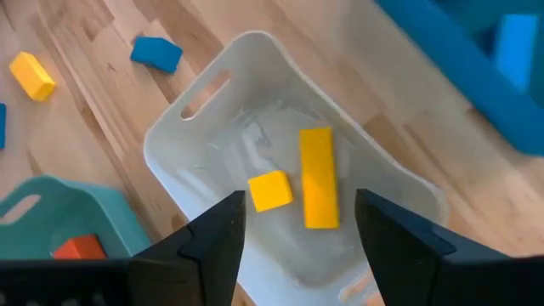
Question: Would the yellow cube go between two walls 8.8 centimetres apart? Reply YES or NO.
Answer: YES.

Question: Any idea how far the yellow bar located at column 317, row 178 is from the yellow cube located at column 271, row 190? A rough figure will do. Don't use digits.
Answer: Four centimetres.

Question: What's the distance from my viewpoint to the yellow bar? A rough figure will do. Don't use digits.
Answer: Twenty-five centimetres.

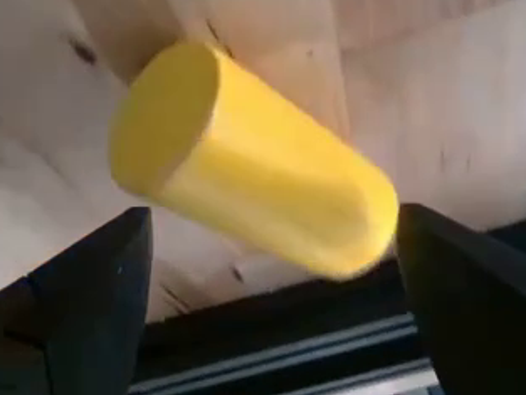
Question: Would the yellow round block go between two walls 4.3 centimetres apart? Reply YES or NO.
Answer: YES.

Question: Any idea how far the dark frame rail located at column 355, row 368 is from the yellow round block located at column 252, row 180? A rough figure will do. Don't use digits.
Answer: Thirteen centimetres.

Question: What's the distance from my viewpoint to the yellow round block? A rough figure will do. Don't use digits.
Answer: Ten centimetres.

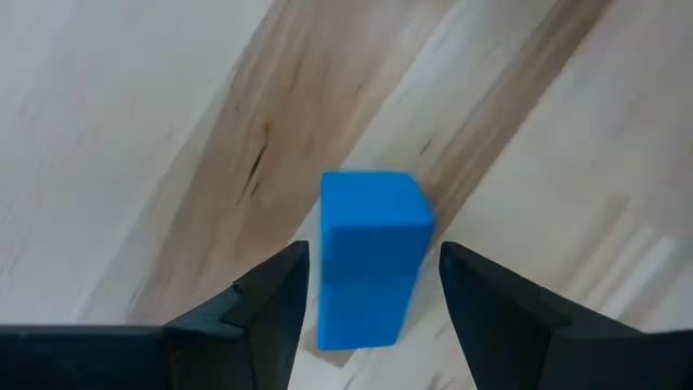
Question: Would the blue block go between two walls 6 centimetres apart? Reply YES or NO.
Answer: YES.

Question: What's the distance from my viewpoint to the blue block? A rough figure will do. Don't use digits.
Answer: Ten centimetres.

